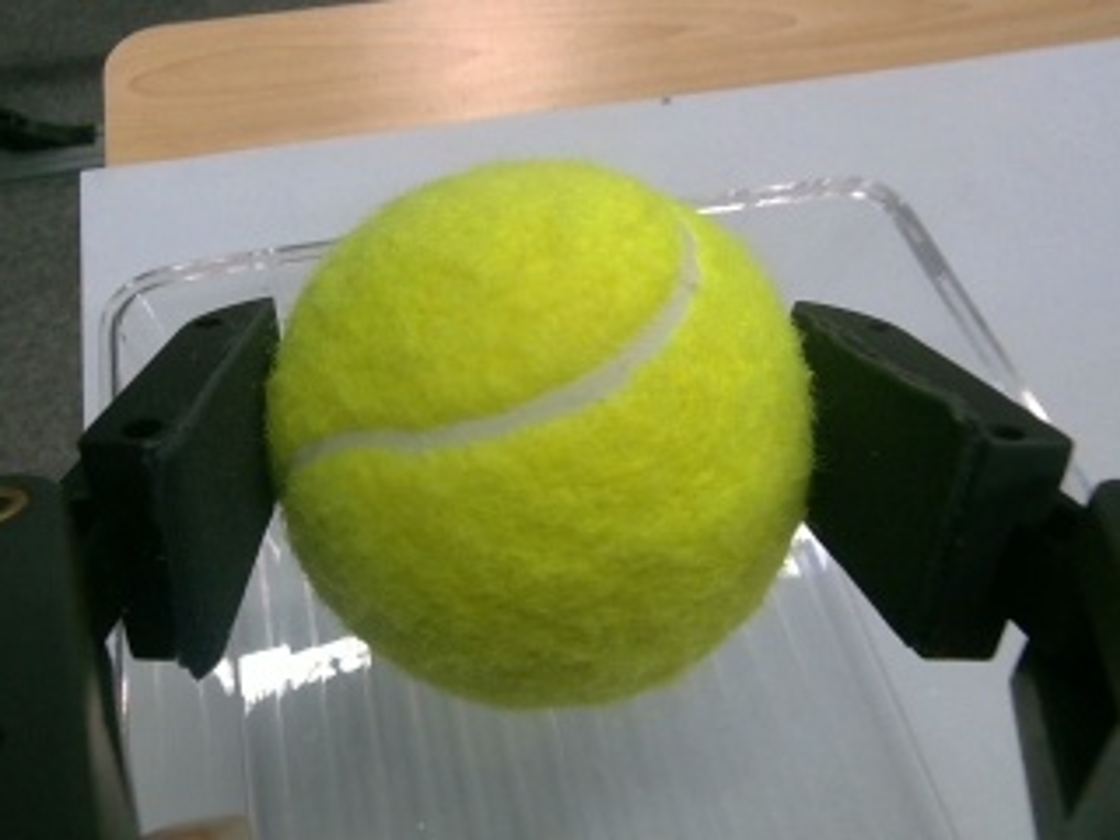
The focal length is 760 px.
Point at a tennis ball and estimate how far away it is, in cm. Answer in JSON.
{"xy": [540, 425], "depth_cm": 7.8}
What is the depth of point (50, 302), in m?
1.015
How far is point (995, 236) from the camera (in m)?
0.251
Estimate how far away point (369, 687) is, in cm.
17.4
